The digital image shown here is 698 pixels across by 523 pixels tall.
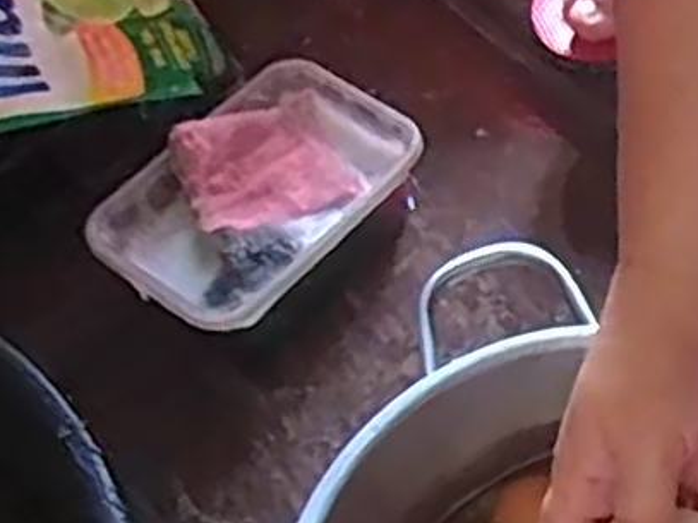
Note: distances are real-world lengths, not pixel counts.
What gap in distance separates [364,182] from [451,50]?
16.1 cm

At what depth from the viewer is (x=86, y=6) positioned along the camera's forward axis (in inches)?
29.16

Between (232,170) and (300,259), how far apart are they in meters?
0.08

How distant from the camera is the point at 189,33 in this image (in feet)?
2.40

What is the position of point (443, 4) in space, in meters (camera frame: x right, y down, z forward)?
(0.071, -0.179, 0.763)

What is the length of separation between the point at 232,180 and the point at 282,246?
61 millimetres

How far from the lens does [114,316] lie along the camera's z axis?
70.3cm

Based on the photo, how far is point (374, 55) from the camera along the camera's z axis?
0.77 m

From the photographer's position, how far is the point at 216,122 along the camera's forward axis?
2.192 ft

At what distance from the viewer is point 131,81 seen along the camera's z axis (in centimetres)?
71.8

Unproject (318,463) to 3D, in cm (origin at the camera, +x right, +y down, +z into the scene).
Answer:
(-1.5, 11.3, 59.3)

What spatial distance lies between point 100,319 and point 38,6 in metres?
0.19

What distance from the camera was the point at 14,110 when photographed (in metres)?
0.70

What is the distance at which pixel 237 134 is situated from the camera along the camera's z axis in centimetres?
67.5

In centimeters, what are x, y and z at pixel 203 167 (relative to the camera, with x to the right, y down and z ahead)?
(-7.7, -5.2, 66.5)

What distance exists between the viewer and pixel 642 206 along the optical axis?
32.5cm
